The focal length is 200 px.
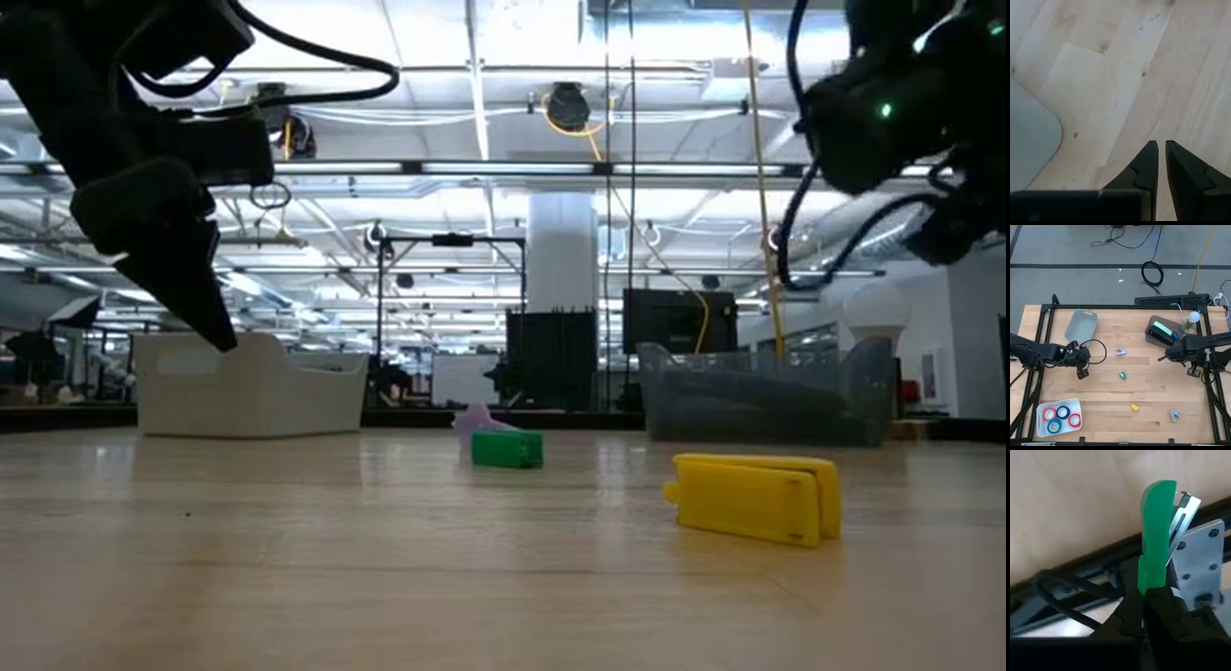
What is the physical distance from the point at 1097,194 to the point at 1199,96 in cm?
15.6

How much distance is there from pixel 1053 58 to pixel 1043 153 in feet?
0.322

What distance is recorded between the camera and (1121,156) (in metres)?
0.173

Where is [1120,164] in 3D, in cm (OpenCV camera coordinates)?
(0.1, 4.6, 17.2)

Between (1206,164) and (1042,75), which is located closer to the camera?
(1206,164)

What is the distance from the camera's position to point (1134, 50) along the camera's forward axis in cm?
19.4

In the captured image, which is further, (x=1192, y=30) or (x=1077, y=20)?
(x=1077, y=20)

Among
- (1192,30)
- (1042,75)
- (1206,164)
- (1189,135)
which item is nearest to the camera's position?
(1206,164)

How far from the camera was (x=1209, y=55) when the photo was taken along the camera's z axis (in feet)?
0.579

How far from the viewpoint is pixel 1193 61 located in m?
0.178

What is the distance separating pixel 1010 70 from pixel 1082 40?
8.2 cm

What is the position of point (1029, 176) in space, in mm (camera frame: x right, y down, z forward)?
(-75, 55, 173)

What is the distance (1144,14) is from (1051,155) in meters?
0.162

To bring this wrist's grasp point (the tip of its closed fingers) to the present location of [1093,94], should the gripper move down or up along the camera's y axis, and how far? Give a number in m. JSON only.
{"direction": "up", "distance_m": 0.035}

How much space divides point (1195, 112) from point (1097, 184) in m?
0.105

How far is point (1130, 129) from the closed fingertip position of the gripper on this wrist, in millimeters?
70

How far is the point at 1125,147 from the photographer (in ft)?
0.572

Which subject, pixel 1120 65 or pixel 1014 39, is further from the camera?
pixel 1014 39

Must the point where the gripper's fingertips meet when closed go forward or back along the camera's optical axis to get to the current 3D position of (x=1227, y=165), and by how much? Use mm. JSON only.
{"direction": "forward", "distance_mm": 44}

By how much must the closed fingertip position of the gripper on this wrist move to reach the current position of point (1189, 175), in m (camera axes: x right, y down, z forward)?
(0.001, 0.002, -0.043)

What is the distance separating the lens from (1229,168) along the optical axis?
151 millimetres

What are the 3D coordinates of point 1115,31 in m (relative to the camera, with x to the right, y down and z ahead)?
(-0.004, -0.080, 0.203)

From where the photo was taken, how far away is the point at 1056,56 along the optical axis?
212 millimetres

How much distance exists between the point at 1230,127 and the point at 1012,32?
0.243 m

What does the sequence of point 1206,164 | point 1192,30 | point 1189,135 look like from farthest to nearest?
point 1192,30 > point 1189,135 > point 1206,164

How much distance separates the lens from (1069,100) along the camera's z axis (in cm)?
19.6

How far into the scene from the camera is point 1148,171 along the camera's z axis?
0.226ft
